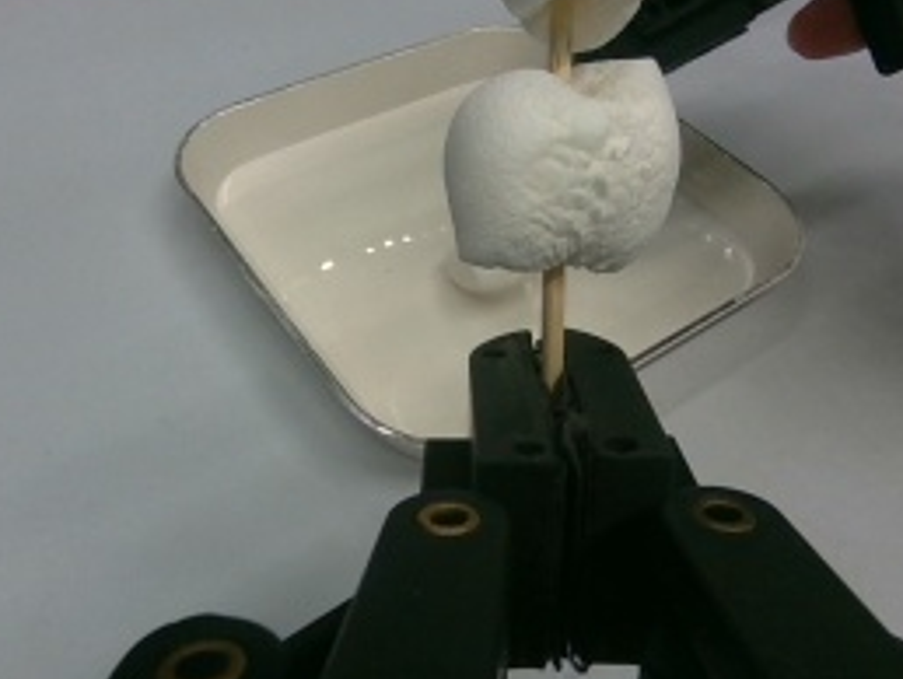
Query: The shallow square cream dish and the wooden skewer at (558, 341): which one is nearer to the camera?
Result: wooden skewer
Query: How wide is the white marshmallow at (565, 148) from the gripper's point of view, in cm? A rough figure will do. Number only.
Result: 3
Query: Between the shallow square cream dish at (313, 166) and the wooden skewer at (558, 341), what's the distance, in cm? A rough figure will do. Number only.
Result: 18
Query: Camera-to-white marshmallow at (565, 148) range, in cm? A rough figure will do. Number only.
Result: 10
